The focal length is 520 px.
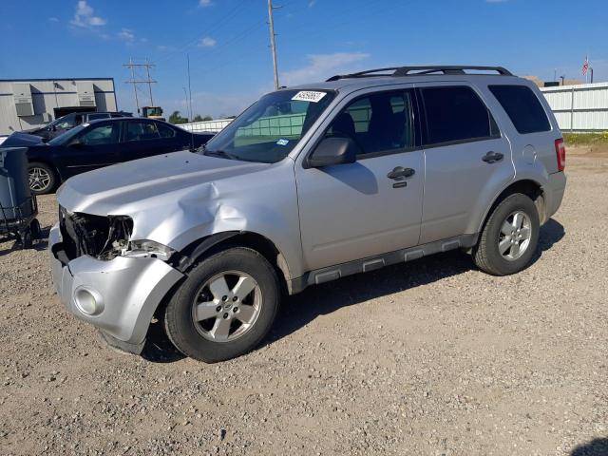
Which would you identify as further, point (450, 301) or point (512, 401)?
point (450, 301)

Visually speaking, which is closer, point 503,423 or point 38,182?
point 503,423

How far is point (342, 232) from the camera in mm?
4086

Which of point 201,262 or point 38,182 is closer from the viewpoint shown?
point 201,262

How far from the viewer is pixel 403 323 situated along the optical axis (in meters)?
4.25

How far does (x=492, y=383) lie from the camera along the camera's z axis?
11.0ft

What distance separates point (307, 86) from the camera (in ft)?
15.3

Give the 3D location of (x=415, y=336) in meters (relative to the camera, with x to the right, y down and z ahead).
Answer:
(0.86, 0.83, 4.02)

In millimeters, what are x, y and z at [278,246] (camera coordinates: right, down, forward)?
(-181, 133, 3781)

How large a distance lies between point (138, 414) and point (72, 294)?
0.91 meters

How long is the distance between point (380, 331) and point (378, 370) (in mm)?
593

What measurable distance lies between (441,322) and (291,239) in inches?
57.1

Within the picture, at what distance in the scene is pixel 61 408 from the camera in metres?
3.24

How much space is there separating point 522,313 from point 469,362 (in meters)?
1.05

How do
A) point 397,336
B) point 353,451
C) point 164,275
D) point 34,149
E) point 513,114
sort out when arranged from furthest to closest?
1. point 34,149
2. point 513,114
3. point 397,336
4. point 164,275
5. point 353,451

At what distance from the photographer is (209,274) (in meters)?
3.51

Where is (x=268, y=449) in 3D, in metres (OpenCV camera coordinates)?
(-0.19, 1.20, 2.83)

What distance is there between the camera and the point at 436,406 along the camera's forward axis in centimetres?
315

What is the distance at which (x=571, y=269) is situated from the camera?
5.39 metres

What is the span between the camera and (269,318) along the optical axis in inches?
151

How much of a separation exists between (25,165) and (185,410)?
513 centimetres

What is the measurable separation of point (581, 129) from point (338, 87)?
19264mm

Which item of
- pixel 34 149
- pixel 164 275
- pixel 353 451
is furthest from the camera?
pixel 34 149
